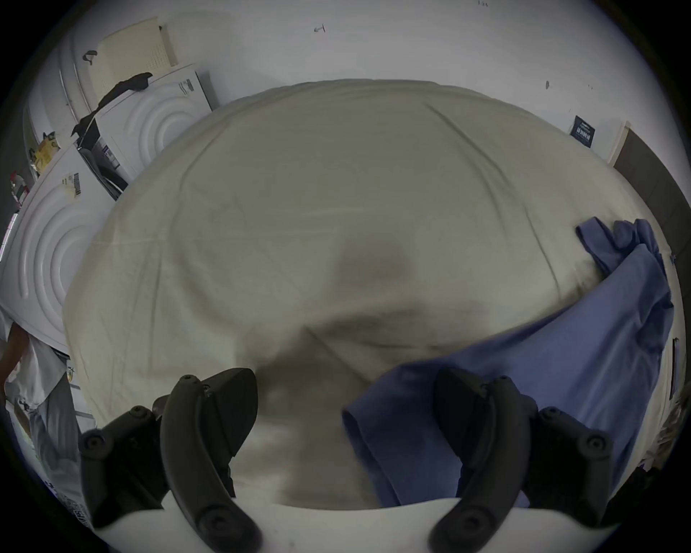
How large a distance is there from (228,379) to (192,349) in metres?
0.06

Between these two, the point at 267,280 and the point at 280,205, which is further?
the point at 280,205

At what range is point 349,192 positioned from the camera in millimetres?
158

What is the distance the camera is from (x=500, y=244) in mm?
120

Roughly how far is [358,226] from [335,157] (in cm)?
10.5

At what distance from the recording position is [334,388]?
0.09 meters

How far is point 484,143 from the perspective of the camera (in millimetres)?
196

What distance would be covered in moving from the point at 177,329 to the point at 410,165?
0.798 ft

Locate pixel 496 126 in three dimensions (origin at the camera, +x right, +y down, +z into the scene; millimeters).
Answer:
(274, -275, 236)

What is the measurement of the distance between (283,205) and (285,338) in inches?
4.31

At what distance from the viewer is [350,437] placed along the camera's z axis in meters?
0.08

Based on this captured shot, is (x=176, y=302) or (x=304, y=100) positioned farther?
(x=304, y=100)

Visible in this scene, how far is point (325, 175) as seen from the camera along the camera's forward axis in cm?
17.4

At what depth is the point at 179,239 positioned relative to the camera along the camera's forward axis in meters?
0.16

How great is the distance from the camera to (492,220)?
0.13 metres

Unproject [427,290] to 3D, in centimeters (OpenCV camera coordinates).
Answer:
(4.7, 0.7, 11.1)

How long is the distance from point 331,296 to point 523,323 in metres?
0.12

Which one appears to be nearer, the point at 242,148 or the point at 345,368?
the point at 345,368

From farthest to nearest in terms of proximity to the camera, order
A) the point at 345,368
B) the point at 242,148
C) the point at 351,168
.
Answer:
the point at 242,148 > the point at 351,168 > the point at 345,368

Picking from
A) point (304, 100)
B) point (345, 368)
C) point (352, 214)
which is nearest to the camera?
point (345, 368)

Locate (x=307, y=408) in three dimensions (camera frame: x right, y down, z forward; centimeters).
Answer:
(-1.9, 6.6, 8.8)

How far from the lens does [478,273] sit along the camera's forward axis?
0.368ft

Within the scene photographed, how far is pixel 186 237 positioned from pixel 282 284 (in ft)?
0.44
